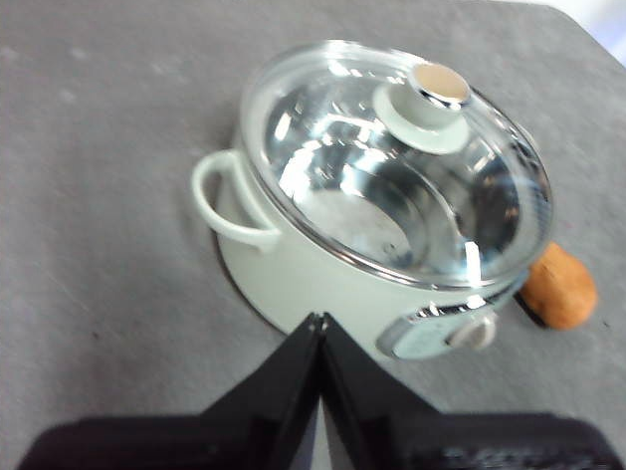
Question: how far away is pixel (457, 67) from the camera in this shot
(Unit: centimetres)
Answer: The depth is 70.1 centimetres.

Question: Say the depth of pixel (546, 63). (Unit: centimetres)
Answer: That's 79.8 centimetres.

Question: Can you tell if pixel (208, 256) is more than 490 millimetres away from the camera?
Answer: No.

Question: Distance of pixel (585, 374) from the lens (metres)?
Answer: Its depth is about 0.428 metres.

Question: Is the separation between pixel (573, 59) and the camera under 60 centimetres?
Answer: No.

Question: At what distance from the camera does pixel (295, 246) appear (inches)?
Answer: I'd say 10.6 inches.

